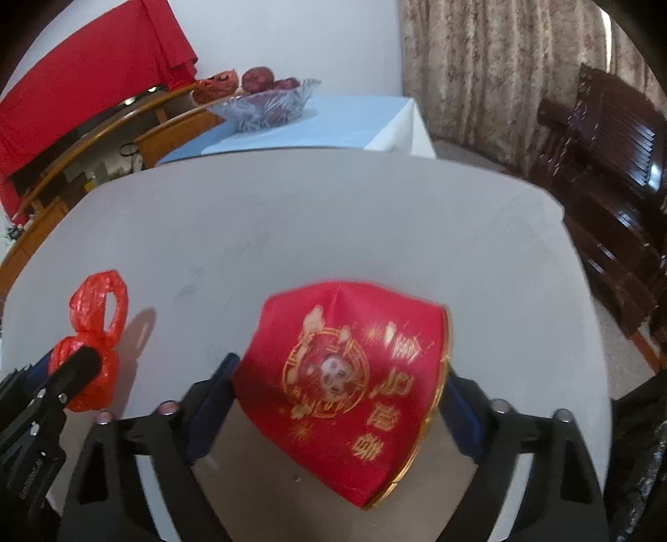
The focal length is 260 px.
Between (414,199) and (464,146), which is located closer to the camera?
(414,199)

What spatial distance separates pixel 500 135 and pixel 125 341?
6.870 ft

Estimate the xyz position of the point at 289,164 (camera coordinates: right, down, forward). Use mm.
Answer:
(-57, -156, 303)

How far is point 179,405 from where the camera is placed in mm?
71

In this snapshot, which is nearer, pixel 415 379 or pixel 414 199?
pixel 415 379

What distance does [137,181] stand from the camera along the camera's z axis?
1.411 ft

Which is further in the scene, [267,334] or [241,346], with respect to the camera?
[241,346]

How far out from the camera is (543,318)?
0.412 feet

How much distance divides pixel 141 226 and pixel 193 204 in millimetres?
86

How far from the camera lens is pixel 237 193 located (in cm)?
26.9

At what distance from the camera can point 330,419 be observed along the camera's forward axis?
8.5cm

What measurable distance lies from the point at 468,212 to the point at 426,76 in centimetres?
217.4

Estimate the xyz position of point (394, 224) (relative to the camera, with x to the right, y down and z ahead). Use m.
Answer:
(0.048, -0.048, 0.197)

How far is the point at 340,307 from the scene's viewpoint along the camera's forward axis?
0.099 meters

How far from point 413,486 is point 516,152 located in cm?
199.1

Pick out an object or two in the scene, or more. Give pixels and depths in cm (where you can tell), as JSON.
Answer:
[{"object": "bag", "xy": [109, 366]}, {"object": "table", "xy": [292, 233], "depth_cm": 20.4}]

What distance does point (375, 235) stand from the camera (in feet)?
0.625

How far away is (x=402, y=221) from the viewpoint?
7.84 inches
